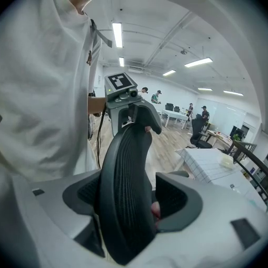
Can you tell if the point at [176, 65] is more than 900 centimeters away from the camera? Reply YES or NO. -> NO.
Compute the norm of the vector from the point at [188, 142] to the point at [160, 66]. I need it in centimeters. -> 519 centimeters
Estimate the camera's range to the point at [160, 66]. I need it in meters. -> It's 4.24 meters away.
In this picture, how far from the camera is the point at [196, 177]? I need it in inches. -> The depth is 25 inches.
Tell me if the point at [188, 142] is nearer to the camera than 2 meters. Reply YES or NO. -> NO.
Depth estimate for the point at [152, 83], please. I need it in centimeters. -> Around 517 centimeters.
